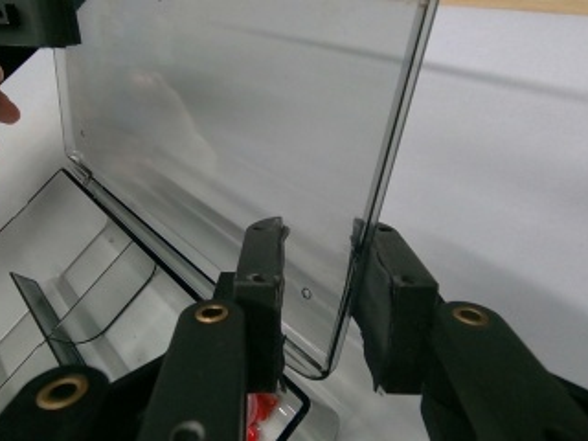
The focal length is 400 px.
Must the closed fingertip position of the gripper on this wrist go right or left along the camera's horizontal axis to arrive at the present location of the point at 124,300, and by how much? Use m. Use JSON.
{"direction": "left", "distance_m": 0.090}

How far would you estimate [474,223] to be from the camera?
0.159 metres

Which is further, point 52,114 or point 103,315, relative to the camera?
point 52,114

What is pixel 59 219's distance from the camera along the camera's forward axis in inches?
8.43

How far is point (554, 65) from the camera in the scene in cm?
18.5

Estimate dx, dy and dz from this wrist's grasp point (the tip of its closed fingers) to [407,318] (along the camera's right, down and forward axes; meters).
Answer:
(0.016, 0.011, -0.040)

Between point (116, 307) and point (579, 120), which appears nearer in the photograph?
point (579, 120)

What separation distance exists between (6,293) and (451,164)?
264mm

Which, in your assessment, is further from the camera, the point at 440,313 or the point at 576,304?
the point at 576,304

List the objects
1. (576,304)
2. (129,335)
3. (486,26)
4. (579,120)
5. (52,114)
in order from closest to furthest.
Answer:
1. (576,304)
2. (579,120)
3. (129,335)
4. (486,26)
5. (52,114)

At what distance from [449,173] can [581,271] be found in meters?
0.060

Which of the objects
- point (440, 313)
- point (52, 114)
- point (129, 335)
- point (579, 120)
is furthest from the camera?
point (52, 114)

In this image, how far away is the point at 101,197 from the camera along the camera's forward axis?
0.594 feet

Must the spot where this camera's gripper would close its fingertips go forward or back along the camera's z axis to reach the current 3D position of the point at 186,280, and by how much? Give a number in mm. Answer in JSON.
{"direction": "forward", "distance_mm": 23}

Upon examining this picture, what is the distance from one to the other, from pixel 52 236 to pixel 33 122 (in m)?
0.203

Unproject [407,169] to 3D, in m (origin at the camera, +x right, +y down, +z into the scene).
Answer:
(0.051, -0.023, 0.183)

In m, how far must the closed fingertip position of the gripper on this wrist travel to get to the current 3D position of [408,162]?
0.093

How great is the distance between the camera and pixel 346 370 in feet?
0.485

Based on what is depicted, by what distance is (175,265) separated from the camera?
14.1cm

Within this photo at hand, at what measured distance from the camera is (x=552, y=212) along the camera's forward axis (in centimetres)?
15.1

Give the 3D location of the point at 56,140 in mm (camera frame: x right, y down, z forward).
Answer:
(-197, -66, 321)

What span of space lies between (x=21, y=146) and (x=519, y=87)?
1.242 ft

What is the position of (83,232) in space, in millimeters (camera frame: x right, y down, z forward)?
(-123, 7, 228)

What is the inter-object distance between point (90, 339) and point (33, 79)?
1.147 ft

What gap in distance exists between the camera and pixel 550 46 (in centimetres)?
19.1

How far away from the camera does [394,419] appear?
134 millimetres
